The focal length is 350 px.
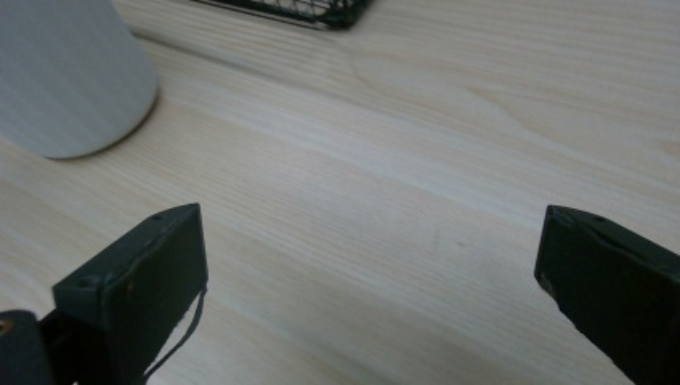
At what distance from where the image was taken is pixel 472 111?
0.572ft

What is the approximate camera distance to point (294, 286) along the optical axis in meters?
0.139

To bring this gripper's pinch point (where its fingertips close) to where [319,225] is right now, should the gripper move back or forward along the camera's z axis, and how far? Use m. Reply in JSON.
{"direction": "forward", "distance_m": 0.039}

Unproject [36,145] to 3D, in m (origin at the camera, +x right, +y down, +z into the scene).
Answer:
(-0.151, -0.023, 0.172)

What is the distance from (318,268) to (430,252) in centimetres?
4.6

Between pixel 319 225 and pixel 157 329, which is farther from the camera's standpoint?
pixel 319 225

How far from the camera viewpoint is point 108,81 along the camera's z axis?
0.558 feet

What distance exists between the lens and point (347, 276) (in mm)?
139

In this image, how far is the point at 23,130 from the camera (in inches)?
6.40

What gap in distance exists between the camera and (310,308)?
134 mm

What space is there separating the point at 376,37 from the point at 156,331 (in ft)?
0.652

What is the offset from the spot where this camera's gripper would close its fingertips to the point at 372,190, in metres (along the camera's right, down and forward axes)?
(0.006, -0.007, 0.045)

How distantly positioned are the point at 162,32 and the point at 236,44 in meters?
0.061

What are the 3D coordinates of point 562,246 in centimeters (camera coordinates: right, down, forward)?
(5.1, 1.2, 7.9)

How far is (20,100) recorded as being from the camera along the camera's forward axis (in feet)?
0.491

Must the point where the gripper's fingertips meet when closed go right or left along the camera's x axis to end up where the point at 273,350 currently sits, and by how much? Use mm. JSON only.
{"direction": "left", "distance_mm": 33}

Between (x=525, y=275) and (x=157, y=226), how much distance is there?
0.126m

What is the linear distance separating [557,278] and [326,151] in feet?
0.375

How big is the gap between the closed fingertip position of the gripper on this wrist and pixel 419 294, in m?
0.044

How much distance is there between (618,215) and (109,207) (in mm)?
225

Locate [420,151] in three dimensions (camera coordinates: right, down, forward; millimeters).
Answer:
(39, -19, 166)

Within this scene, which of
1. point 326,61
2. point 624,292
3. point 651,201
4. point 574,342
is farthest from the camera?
point 326,61

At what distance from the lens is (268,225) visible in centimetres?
15.5

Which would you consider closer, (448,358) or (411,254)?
(448,358)

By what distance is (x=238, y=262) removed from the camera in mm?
147

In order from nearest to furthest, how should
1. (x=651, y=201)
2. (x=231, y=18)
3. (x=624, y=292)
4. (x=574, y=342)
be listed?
(x=624, y=292) < (x=574, y=342) < (x=651, y=201) < (x=231, y=18)

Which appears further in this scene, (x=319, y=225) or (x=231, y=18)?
(x=231, y=18)
